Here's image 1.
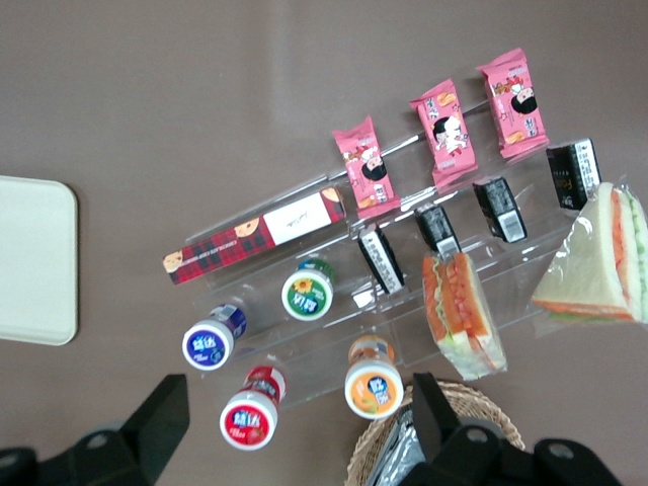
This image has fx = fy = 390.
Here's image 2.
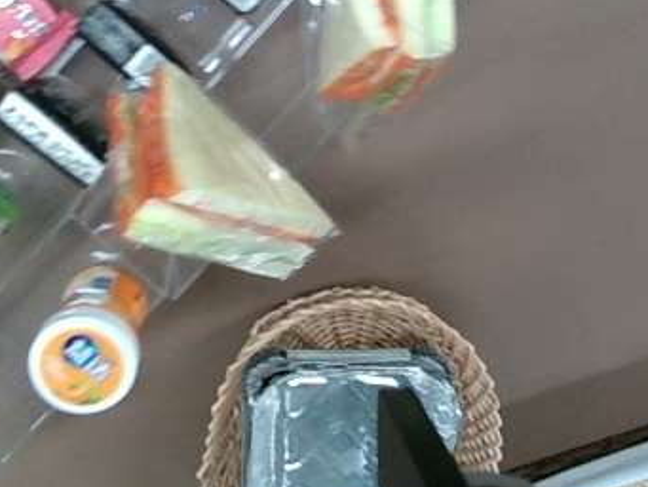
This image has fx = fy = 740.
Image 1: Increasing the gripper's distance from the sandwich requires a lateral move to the left.
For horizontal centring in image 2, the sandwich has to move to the right.
